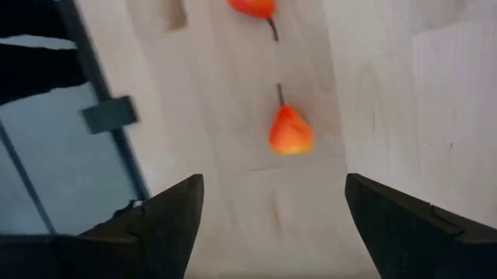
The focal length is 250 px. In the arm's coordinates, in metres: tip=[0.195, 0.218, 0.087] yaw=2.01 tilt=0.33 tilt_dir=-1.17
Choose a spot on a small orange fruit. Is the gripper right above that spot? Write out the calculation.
Small orange fruit: at (290, 132)
Going straight down, the gripper lands at: (295, 142)
Error right in the image ≈ -0.004 m
Error up in the image ≈ 0.005 m
Image right, in the arm's axes = (cos(yaw), sin(yaw)) = (cos(2.01), sin(2.01)) = (-0.425, 0.905)
Image up, in the arm's axes = (-sin(yaw), cos(yaw)) = (-0.905, -0.425)
Move = error right · image right + error up · image up = -0.004 · (-0.425, 0.905) + 0.005 · (-0.905, -0.425) = (-0.003, -0.006) m
New position = tip + move = (0.195, 0.218) + (-0.003, -0.006) = (0.192, 0.212) m
Length of the move = √((-0.003)² + (-0.006)²) = 0.007 m
Lined up (within 0.02 m)? 0.007 < 0.02, so yes
